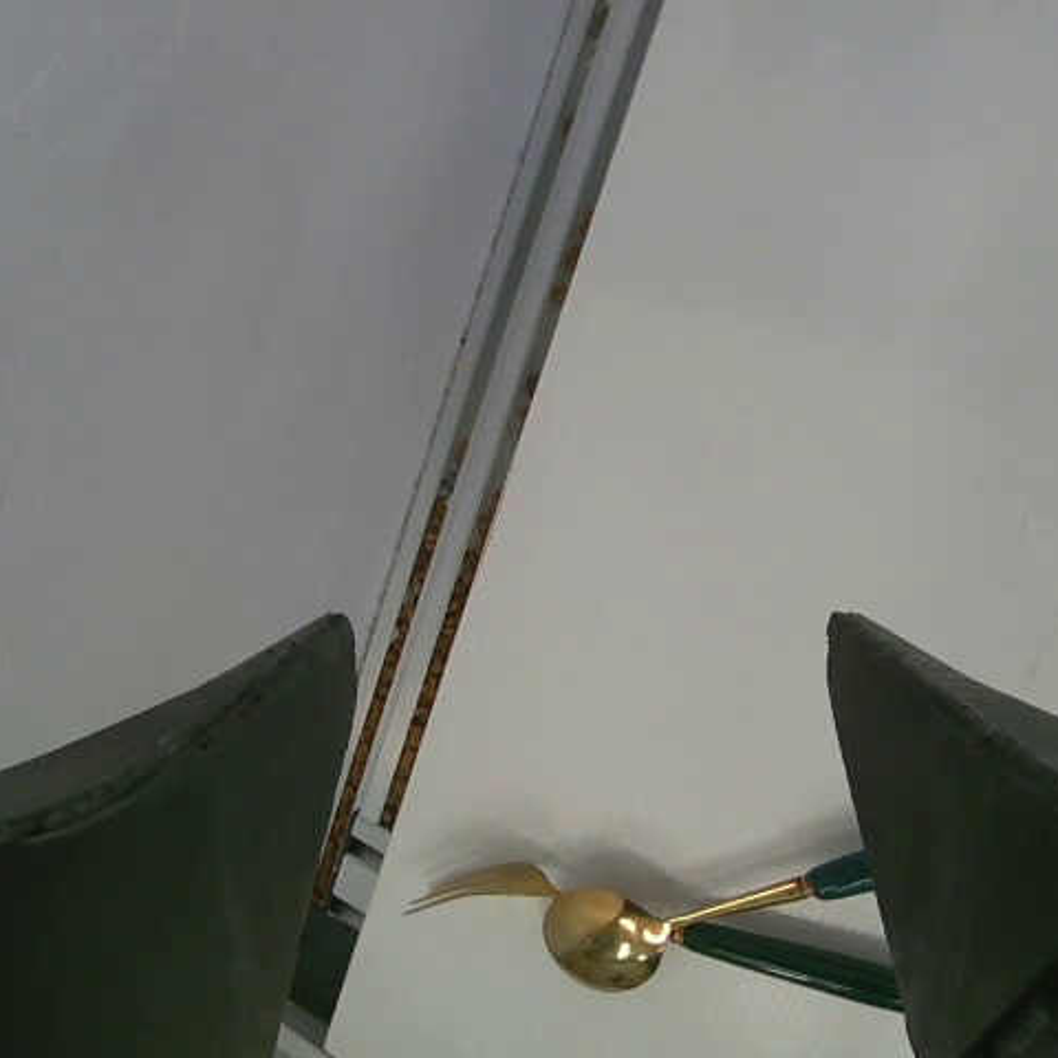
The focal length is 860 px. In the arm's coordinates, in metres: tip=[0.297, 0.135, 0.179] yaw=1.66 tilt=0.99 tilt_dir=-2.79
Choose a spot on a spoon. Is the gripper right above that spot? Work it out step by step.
Spoon: pixel (607, 942)
Spot straight below the gripper: (765, 610)
Error right in the image ≈ -0.058 m
Error up in the image ≈ -0.120 m
Image right, in the arm's axes = (cos(yaw), sin(yaw)) = (cos(1.66), sin(1.66)) = (-0.089, 0.996)
Image up, in the arm's axes = (-sin(yaw), cos(yaw)) = (-0.996, -0.089)
Move = error right * image right + error up * image up = -0.058 * (-0.089, 0.996) + (-0.120) * (-0.996, -0.089) = (0.125, -0.047) m
New position = tip + move = (0.297, 0.135) + (0.125, -0.047) = (0.422, 0.088) m
Length of the move = sqrt(0.125^2 + (-0.047)^2) = 0.134 m
Lined up (within 0.02 m)? 0.134 >= 0.02, so no
